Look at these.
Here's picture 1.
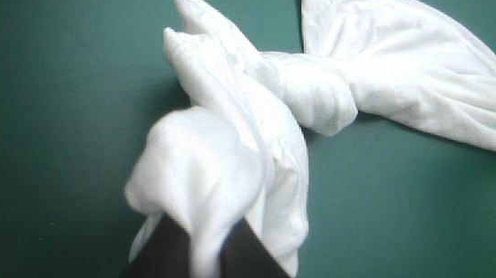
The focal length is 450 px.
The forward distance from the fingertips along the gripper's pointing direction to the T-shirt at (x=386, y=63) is 30.4 centimeters.
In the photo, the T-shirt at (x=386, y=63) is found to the right of the gripper.
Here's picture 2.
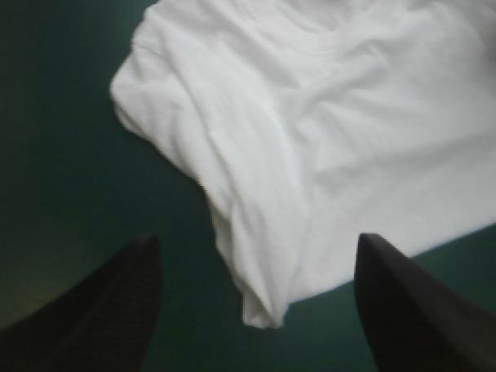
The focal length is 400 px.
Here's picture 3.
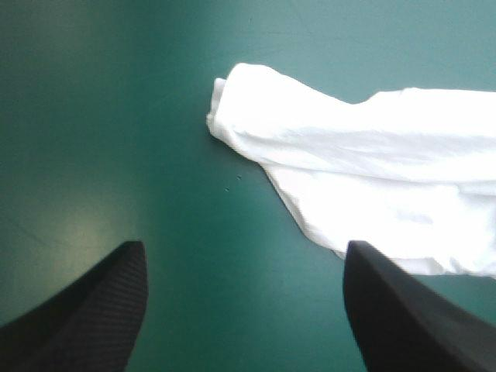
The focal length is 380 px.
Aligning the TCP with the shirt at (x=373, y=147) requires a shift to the right.
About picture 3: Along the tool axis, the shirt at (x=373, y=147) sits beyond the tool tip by 16.5 centimeters.
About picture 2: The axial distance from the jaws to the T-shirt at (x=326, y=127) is 23.9 centimeters.
